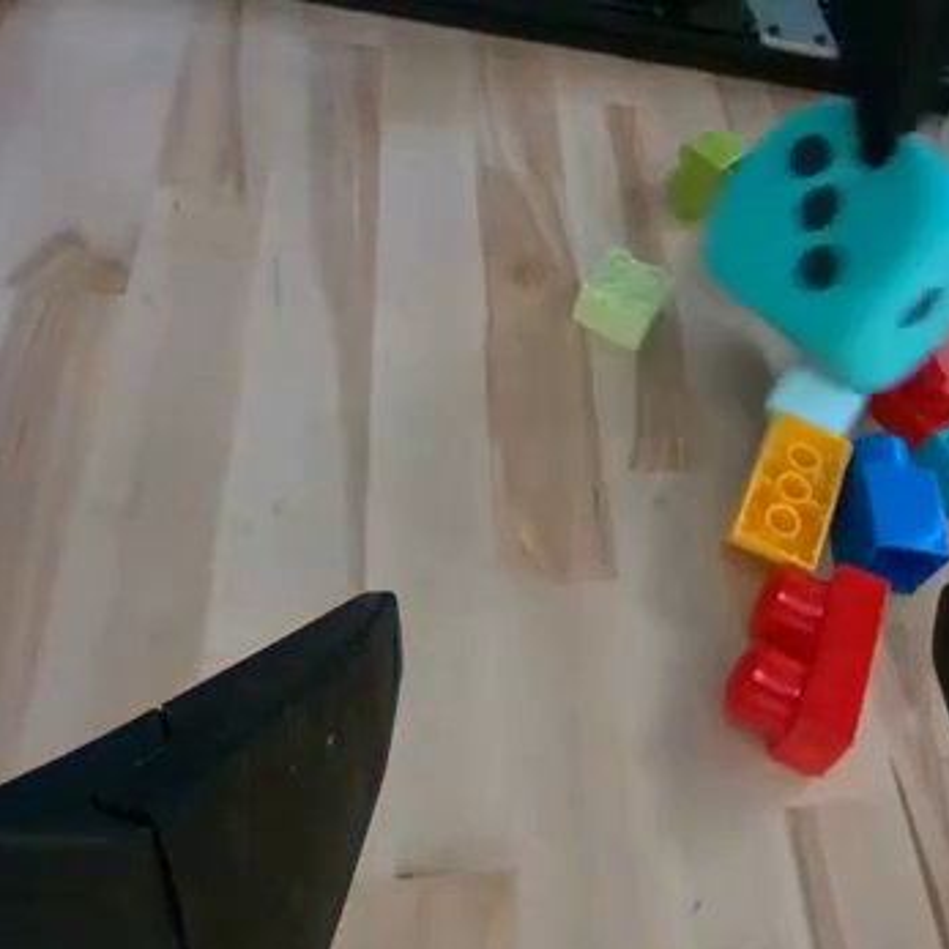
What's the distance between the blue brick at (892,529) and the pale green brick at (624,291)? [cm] Roughly 14 cm.
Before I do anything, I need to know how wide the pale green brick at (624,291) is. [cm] Roughly 3 cm.
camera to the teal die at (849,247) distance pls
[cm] Roughly 31 cm.
